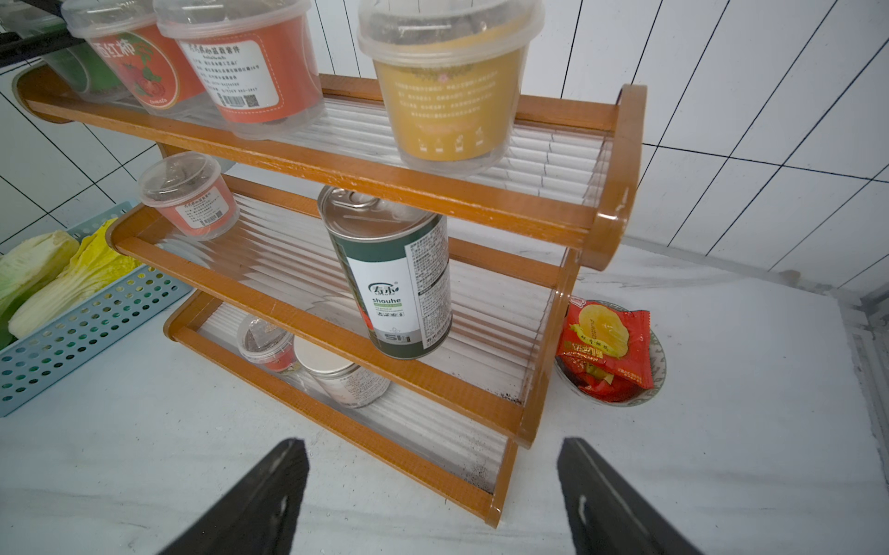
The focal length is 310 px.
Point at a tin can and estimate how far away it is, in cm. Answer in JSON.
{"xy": [390, 239], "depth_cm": 16.6}
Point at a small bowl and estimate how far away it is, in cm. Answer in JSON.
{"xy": [655, 349], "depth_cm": 34.2}
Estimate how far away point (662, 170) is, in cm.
42.5
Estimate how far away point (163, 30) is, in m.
0.162
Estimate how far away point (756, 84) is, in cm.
32.8
